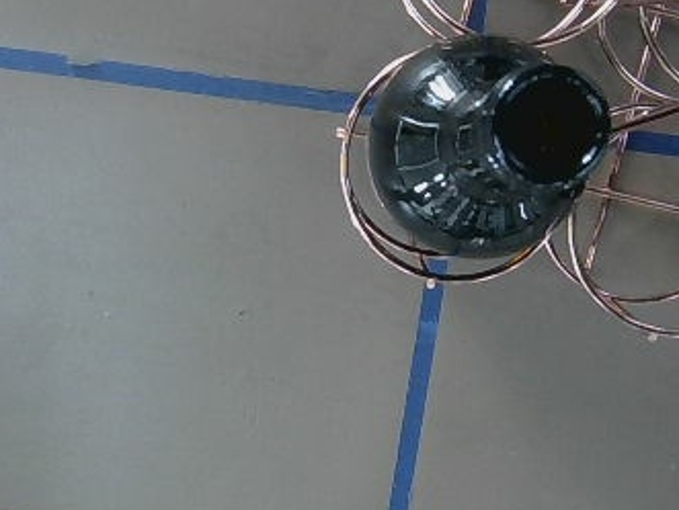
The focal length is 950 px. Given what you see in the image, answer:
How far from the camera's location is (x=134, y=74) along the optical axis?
0.454 meters

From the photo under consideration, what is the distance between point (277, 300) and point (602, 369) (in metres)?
0.165

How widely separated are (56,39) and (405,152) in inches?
9.20

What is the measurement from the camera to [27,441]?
48.6 cm

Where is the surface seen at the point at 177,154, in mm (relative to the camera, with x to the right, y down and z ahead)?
(-78, -49, 460)

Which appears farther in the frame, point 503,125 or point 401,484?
point 401,484

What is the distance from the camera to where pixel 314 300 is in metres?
0.470

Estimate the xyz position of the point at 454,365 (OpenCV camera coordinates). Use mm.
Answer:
(57, 55, 473)

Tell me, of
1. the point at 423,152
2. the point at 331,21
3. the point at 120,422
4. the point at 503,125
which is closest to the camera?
the point at 503,125

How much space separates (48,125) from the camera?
1.507 ft

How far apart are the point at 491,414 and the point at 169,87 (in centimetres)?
22.7

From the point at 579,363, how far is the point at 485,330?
0.050 meters

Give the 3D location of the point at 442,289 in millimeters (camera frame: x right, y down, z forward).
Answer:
(51, 17, 467)

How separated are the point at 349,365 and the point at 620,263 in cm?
14.2

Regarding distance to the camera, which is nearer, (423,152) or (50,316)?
(423,152)

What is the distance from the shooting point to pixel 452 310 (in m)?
0.469

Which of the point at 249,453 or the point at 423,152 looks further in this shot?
the point at 249,453

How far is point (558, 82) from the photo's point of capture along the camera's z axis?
20.2cm

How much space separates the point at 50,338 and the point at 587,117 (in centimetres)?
34.6

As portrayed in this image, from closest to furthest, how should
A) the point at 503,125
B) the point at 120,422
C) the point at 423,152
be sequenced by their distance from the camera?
the point at 503,125 → the point at 423,152 → the point at 120,422

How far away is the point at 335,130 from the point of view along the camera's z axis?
0.456 m

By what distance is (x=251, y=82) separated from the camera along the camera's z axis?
0.453 m

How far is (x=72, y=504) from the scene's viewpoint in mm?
491
